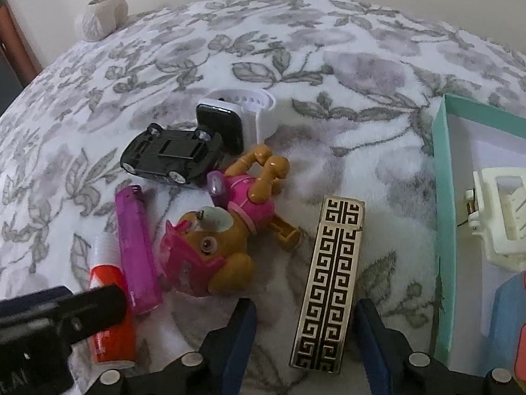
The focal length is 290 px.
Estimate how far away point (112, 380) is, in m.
0.062
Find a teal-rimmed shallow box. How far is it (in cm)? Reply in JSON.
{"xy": [443, 205], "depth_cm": 12.9}
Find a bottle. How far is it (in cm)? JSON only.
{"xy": [107, 274], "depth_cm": 12.2}
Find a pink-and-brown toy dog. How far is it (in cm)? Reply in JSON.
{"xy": [214, 247], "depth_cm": 11.2}
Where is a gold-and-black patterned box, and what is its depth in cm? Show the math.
Position in the image: (330, 274)
Opposite edges: (307, 280), (354, 289)
Size in pixels = sqrt((354 - 307)^2 + (289 - 280)^2) = 48 px
Real size: about 2.0 cm
Distance = focal length * real size / size in pixels = 290 * 2.0 / 48 = 12.1 cm
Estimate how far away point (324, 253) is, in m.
0.123
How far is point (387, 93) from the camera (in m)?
0.192
